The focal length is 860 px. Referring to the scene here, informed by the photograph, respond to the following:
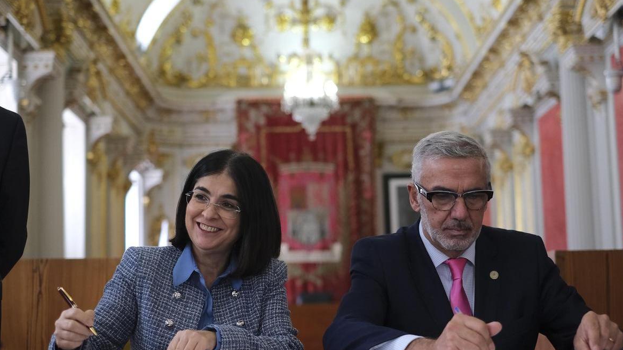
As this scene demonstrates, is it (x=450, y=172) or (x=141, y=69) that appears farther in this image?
(x=141, y=69)

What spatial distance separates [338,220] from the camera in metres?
14.7

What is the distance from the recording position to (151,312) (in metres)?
2.81

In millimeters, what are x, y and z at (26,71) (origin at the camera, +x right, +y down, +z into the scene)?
(-2587, -939, 7853)

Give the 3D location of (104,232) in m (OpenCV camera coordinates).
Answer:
(-2.80, 0.78, 11.68)

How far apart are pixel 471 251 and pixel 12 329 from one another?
2075mm

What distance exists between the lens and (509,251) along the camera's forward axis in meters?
3.01

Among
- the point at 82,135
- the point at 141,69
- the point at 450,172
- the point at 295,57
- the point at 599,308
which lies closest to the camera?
the point at 450,172

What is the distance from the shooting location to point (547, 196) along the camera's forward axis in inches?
409

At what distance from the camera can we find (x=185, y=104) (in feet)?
49.8

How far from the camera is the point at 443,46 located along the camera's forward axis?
1507 cm

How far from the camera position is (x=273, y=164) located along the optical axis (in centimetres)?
1484

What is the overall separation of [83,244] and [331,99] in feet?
13.9

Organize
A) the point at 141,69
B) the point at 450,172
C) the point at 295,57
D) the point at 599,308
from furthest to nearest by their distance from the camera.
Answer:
the point at 295,57
the point at 141,69
the point at 599,308
the point at 450,172

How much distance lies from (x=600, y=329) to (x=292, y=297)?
12.2 meters

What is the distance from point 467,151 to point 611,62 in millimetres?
5624

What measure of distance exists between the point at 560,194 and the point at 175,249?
25.1 feet

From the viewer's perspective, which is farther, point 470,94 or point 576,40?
point 470,94

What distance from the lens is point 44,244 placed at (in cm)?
852

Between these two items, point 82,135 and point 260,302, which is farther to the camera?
point 82,135

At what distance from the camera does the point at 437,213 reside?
2800 mm

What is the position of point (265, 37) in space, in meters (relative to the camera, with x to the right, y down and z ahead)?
(-0.83, -2.45, 15.38)

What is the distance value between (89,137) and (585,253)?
786 centimetres
